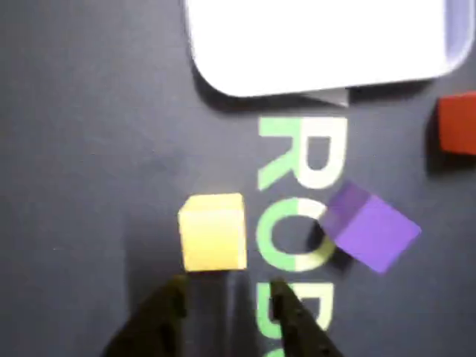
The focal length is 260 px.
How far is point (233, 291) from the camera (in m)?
0.162
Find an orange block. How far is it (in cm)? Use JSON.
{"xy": [455, 124], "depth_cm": 12.8}
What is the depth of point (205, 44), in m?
0.123
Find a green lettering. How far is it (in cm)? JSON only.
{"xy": [301, 161], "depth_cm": 14.1}
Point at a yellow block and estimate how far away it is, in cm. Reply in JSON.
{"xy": [213, 232], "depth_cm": 11.5}
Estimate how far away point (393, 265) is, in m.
0.159
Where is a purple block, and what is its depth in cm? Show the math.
Location: (371, 229)
Opposite edges: (347, 255), (385, 202)
Size in the image = √((385 − 347)² + (255 − 202)²) = 65 px
Real size ≈ 2.9 cm
Depth = focal length × real size ÷ size in the image = 260 × 2.9 ÷ 65 = 11.6 cm
